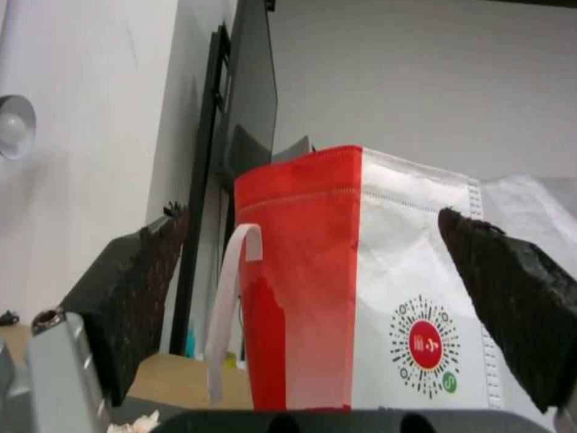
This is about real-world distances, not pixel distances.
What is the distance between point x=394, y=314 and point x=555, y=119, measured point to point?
Close to 381.8 cm.
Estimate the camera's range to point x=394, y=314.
About 19.4 cm.
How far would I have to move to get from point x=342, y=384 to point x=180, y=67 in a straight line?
~100.0 cm
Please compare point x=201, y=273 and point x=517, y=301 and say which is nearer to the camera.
It looks like point x=517, y=301 is nearer.
